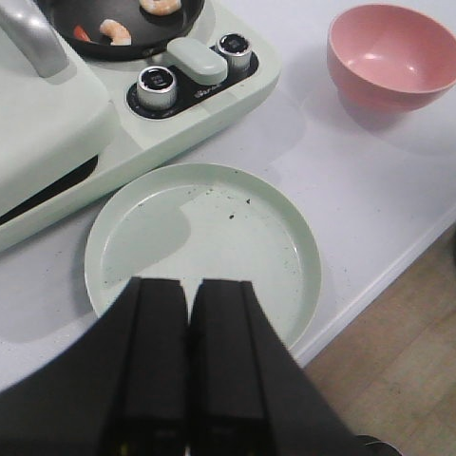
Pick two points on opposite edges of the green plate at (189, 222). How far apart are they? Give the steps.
Physical size ≈ 18.5 cm
Edge pixels: (92, 228), (319, 267)
Size in pixels = √((319 - 92)² + (267 - 228)²) = 230 px
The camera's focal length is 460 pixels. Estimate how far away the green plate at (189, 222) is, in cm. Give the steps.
Distance from the camera = focal length · physical size / size in pixels = 460 · 18.5 / 230 = 37.0 cm
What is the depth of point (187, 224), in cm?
40.0
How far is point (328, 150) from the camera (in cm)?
46.5
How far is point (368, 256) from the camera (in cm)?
39.9
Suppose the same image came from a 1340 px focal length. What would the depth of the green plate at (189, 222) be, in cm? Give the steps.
Distance from the camera = focal length · physical size / size in pixels = 1340 · 18.5 / 230 = 107.8 cm
